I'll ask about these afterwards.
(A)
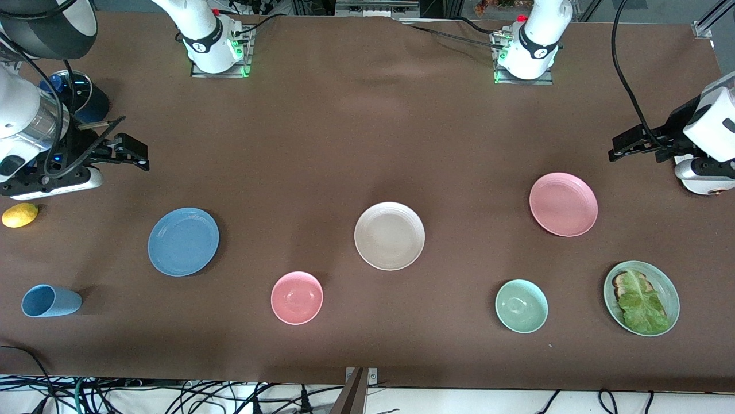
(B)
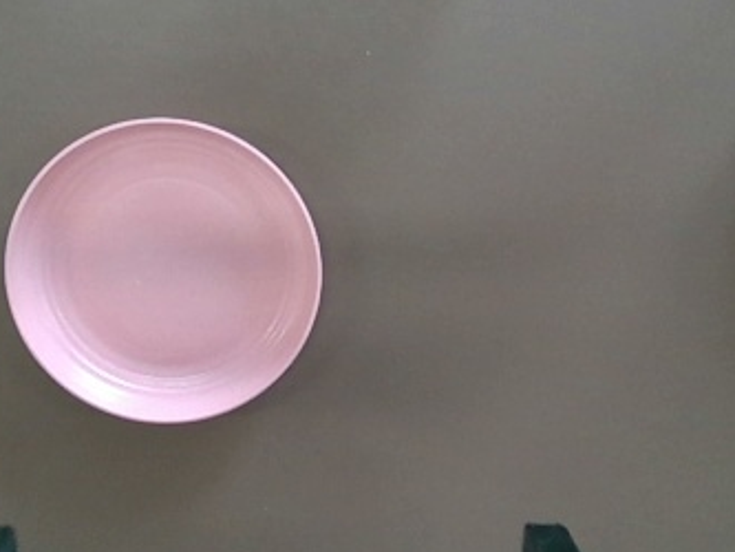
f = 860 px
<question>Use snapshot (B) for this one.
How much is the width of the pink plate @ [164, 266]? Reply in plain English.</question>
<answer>The pink plate @ [164, 266] is approximately 0.198 metres in width.</answer>
